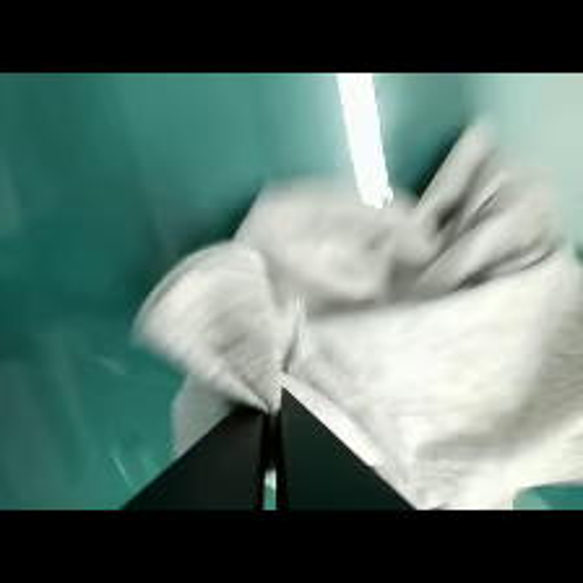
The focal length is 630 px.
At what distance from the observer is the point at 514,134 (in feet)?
1.198

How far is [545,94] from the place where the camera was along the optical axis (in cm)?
37.2

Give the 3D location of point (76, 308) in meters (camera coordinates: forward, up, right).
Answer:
(0.254, -0.003, -0.079)

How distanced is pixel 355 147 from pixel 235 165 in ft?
0.222

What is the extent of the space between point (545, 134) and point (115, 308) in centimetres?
27.9

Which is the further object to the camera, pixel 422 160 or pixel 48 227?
pixel 422 160

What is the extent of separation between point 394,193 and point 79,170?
162 mm

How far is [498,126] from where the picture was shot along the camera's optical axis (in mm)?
358

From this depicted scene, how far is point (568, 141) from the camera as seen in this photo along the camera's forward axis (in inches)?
15.38

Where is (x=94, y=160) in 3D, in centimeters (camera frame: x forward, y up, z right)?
(24.7, 5.6, -7.0)

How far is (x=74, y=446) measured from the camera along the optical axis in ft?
0.867

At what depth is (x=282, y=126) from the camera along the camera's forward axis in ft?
0.940

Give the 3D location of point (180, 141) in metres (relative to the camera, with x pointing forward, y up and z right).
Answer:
(0.264, 0.068, -0.038)

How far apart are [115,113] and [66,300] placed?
7.7 cm

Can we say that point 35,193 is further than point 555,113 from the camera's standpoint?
No

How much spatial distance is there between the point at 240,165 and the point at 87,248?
0.078 m

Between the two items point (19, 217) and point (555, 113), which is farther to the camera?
point (555, 113)

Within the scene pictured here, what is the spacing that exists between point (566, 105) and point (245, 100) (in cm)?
22.1

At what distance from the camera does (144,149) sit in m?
0.250

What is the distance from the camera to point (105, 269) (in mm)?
257

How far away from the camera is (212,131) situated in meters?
0.271
